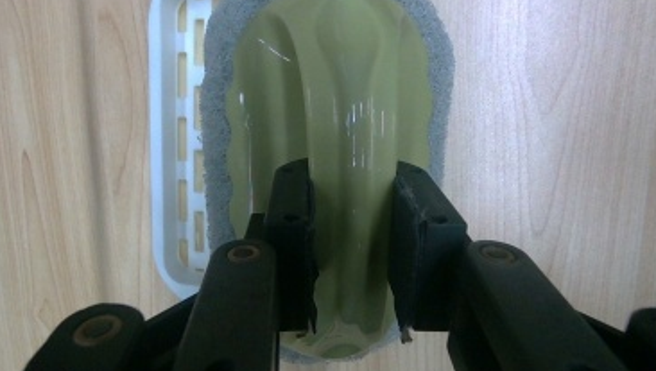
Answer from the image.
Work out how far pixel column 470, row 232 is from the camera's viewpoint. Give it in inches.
about 7.8 inches
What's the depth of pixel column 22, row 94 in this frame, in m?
about 0.212 meters
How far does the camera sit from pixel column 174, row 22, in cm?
about 18.4 centimeters
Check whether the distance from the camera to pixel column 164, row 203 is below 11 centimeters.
no
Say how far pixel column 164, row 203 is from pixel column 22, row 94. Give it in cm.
about 11.3 centimeters
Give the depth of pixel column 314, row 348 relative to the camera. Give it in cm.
about 10.5 centimeters
